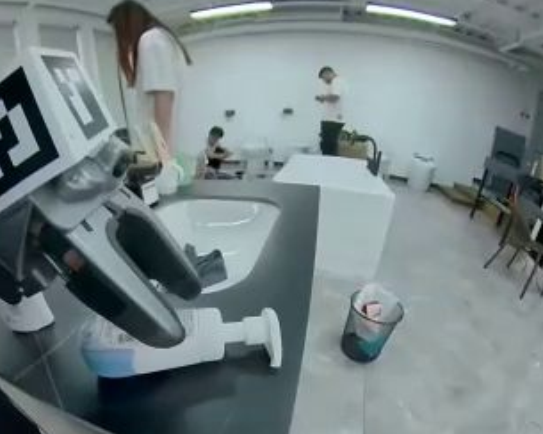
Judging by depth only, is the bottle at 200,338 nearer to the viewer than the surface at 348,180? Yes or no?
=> yes
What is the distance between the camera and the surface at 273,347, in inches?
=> The surface at 273,347 sits 8.2 in from the camera.
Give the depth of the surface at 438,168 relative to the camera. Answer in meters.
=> The camera is separated from the surface at 438,168 by 4.836 m.
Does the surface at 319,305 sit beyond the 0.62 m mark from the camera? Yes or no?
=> yes
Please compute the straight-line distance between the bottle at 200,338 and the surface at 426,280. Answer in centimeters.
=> The segment joining the bottle at 200,338 and the surface at 426,280 has a length of 215.5 cm.
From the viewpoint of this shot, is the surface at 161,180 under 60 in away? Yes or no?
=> yes
